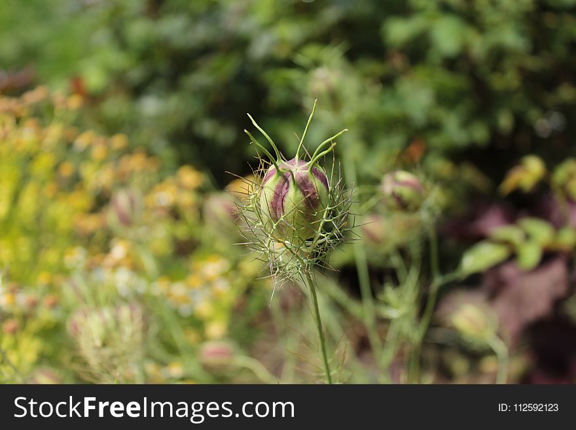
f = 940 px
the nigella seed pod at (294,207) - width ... 32 millimeters
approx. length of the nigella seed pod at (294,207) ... 51 millimeters
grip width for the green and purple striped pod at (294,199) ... 19 millimeters
